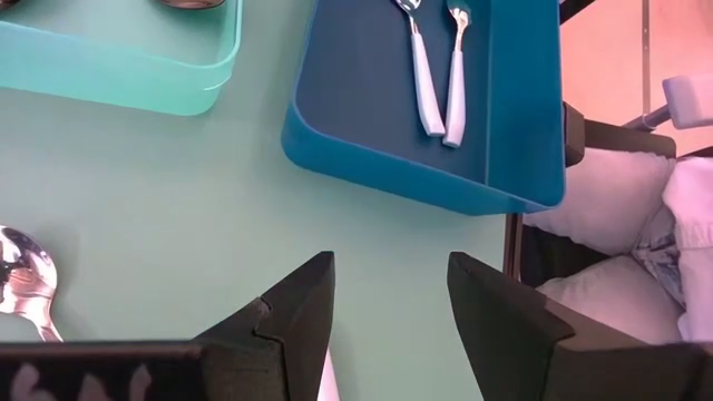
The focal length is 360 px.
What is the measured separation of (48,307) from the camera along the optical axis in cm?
16.9

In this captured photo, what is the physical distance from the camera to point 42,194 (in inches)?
7.03

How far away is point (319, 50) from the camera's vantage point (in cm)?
26.1

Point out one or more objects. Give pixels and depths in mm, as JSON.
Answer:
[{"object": "lone metal spoon", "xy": [27, 277], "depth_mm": 163}]

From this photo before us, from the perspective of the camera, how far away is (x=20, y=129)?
0.18 m

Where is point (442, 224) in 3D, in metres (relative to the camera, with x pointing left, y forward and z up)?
(-0.063, 0.272, -0.015)

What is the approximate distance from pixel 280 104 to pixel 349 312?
0.14 meters

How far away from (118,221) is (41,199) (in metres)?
0.04

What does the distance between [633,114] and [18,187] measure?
236.1 cm

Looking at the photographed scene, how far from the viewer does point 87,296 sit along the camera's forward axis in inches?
7.01

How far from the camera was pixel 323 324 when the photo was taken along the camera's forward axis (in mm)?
89

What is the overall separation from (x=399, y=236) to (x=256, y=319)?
19.6cm

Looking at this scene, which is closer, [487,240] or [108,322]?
[108,322]

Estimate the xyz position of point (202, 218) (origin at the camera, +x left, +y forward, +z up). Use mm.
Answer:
(90, 207, -8)

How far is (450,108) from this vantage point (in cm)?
28.8

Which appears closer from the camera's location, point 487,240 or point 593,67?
point 487,240

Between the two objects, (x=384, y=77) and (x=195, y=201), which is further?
(x=384, y=77)

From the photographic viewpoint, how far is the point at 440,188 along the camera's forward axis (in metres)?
0.23
